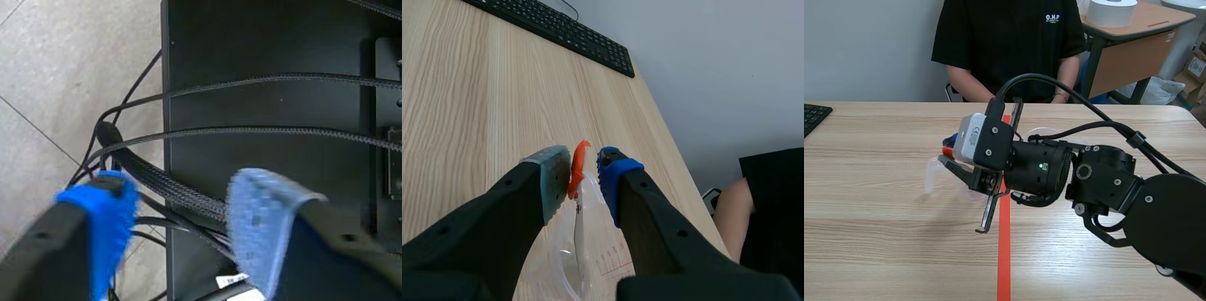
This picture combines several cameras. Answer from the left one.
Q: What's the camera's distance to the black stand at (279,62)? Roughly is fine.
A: 36cm
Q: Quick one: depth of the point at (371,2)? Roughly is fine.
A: 30cm
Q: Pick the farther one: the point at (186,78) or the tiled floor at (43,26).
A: the tiled floor at (43,26)
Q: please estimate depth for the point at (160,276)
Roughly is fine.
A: 83cm
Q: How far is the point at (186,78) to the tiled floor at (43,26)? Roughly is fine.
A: 55cm
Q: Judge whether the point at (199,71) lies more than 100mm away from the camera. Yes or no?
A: yes
